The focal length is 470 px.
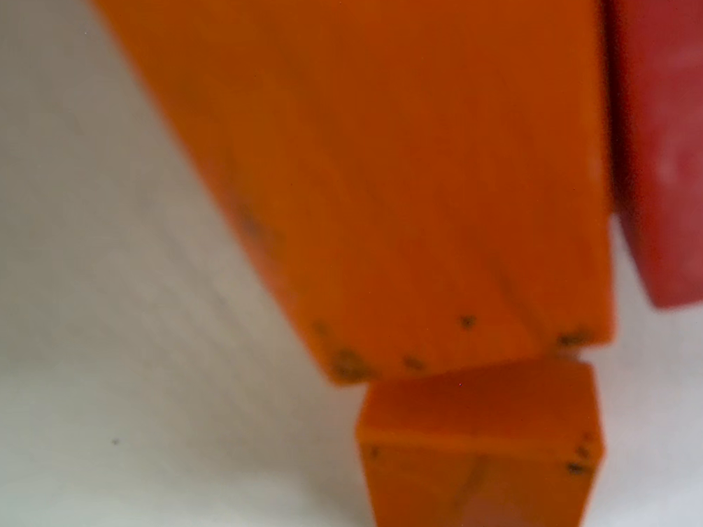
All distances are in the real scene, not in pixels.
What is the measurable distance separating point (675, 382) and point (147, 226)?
0.068m

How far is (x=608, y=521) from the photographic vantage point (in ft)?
0.250

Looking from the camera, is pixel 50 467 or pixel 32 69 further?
pixel 50 467

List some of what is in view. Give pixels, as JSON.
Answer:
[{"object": "longer orange block", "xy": [387, 107]}]

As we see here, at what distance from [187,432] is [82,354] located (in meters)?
0.019

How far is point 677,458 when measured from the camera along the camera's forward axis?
0.063 m

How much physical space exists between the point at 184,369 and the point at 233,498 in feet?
0.112

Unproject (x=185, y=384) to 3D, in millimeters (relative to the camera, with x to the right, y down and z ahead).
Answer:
(-23, 17, 75)

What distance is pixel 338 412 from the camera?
7.2cm

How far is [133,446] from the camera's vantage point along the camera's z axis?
0.088m

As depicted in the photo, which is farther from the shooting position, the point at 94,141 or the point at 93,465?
the point at 93,465

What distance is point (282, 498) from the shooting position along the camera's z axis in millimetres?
91

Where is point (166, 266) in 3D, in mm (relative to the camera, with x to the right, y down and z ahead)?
(-20, 1, 62)

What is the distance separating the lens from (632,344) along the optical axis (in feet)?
0.173

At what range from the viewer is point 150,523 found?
0.105 m

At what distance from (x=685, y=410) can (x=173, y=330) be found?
0.072 metres

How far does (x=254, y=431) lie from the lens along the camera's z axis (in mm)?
80
